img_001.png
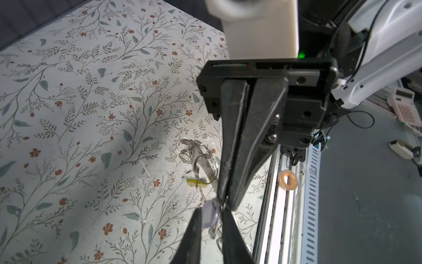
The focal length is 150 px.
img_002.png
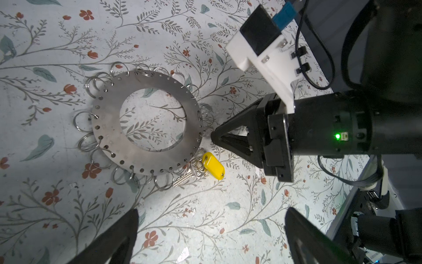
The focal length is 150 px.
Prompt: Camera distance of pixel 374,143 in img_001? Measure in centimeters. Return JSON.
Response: {"result_cm": 50.5}

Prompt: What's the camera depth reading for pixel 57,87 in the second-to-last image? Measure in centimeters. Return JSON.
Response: {"result_cm": 34.8}

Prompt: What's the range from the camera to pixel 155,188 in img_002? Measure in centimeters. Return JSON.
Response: {"result_cm": 18.3}

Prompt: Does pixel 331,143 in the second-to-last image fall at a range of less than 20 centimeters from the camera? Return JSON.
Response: {"result": false}

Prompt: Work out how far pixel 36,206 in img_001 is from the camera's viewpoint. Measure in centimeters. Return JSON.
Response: {"result_cm": 25.7}

